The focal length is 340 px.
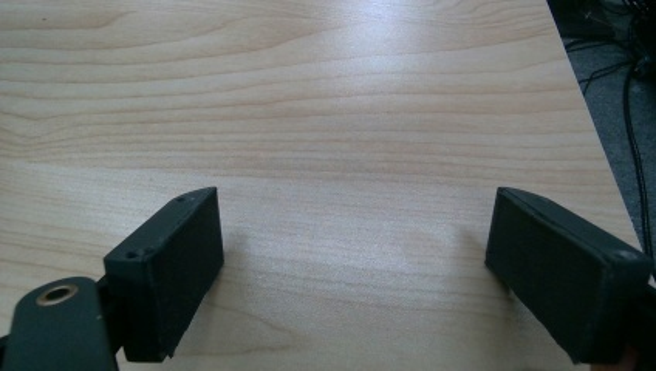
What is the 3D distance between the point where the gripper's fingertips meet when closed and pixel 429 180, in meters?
0.028

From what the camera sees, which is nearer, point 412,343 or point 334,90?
point 412,343

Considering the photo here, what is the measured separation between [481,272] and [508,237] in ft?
0.084

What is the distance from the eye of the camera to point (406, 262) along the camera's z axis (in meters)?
0.103

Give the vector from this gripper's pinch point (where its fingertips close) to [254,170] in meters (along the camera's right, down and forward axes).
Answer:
(-0.034, -0.012, 0.006)

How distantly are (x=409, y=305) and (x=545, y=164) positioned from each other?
7.2cm

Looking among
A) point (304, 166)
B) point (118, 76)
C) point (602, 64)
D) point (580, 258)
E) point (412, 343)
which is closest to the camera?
point (580, 258)

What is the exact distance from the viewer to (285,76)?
0.139m

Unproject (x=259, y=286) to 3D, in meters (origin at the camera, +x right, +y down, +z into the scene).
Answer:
(-0.020, 0.030, 0.099)

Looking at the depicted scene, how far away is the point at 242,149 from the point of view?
0.401ft

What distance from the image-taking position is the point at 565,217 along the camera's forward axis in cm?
7.0

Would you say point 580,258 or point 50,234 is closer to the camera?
point 580,258

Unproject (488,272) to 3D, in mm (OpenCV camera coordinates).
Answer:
(49, 27, 101)

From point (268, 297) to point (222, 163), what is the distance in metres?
0.050

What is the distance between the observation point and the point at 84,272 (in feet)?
0.331

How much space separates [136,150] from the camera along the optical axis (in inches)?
4.80

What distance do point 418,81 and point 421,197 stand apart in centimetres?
5.3

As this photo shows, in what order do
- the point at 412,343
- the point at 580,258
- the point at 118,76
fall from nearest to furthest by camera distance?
the point at 580,258, the point at 412,343, the point at 118,76

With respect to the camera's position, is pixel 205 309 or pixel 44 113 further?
pixel 44 113

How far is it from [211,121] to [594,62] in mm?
1533

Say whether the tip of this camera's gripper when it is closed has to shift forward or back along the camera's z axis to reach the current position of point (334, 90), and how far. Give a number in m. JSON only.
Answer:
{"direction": "forward", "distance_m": 0.023}

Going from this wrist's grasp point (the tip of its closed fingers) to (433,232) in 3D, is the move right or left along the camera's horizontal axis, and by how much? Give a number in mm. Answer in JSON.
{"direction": "right", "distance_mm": 25}

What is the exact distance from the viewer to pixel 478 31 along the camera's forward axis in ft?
0.502

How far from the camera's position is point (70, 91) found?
0.444 ft

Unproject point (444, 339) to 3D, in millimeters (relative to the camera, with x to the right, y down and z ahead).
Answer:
(32, 43, 92)

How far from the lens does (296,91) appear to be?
0.444ft

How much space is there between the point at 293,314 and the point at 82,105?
11.6 centimetres
